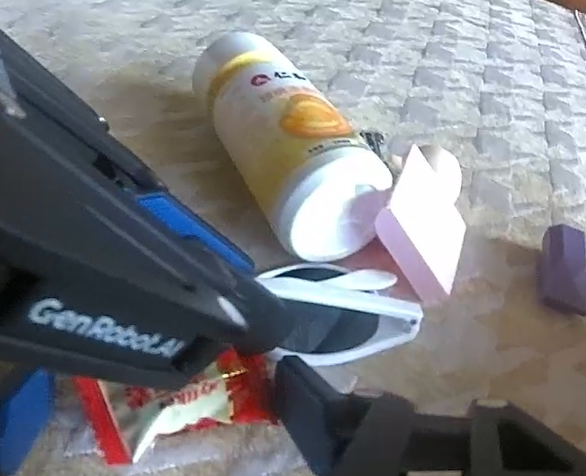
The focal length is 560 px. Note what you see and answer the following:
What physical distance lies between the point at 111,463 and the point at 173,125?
6.69 inches

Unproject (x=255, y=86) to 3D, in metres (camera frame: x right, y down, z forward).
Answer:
(-0.013, -0.058, 0.213)

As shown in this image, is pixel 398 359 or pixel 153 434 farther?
pixel 398 359

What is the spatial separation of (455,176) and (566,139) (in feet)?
0.436

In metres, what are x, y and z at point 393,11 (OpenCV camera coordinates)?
(0.084, -0.173, 0.410)

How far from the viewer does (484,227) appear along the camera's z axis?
0.786 ft

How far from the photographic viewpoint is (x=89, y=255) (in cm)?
6.3

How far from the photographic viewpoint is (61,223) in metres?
0.062

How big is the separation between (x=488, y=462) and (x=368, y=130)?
223mm

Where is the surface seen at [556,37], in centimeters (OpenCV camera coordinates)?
(24.4, -17.3, 44.4)

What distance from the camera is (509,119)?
1.035ft

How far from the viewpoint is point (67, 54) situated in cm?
30.4

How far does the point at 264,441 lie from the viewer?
15.5cm

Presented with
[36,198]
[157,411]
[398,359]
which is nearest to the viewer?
[36,198]

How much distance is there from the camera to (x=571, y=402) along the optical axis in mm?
179

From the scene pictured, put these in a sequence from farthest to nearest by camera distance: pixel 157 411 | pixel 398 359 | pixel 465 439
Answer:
pixel 398 359
pixel 157 411
pixel 465 439

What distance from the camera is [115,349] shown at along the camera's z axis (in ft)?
0.254

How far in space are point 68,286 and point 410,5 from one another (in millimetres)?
426

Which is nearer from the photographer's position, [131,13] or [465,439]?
[465,439]

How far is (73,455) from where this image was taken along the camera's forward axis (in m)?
0.140

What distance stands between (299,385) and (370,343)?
65 millimetres

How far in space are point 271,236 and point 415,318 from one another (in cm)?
6.7
